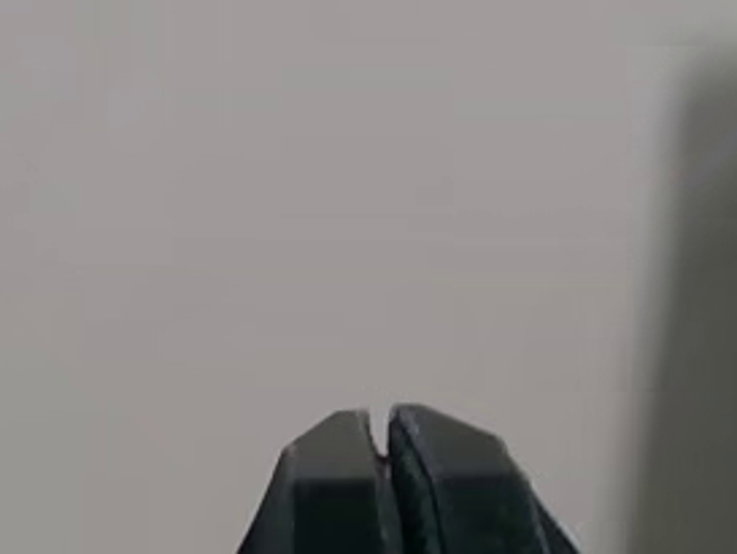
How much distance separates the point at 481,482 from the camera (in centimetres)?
7.6

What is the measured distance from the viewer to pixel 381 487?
0.255 feet

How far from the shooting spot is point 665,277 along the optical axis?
0.188 metres

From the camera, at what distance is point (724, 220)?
193 mm

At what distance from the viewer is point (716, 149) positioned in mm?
203

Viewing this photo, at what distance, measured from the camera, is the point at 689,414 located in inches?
6.75

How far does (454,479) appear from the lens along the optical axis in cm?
7.5

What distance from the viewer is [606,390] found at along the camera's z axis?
0.177 metres
